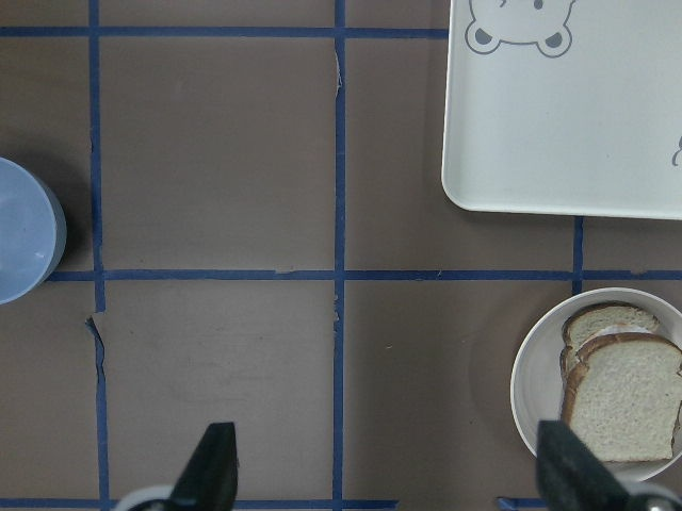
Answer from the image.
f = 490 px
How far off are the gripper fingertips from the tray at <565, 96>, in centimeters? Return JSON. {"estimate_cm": 44.1}
